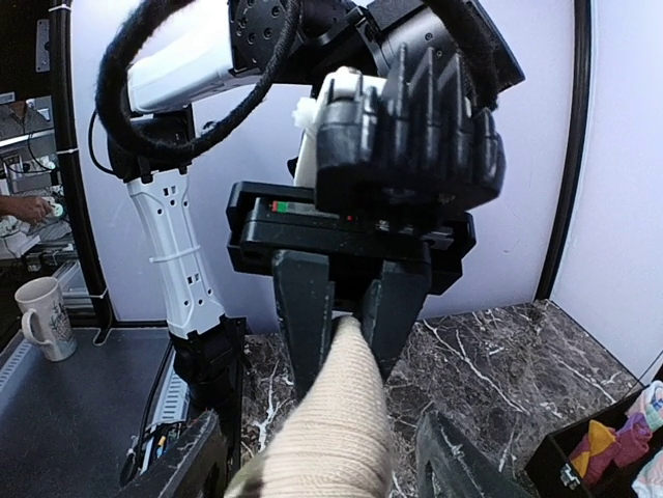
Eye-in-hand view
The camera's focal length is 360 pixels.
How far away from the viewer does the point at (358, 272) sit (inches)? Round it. Roughly 6 in
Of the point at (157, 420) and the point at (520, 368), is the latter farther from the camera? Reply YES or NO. YES
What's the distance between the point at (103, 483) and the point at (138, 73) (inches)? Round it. Roughly 19 in
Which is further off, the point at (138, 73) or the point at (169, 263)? The point at (169, 263)
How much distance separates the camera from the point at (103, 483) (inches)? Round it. Roughly 13 in
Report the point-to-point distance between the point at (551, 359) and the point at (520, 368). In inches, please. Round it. Roughly 3 in
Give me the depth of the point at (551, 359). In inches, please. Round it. Roughly 22 in
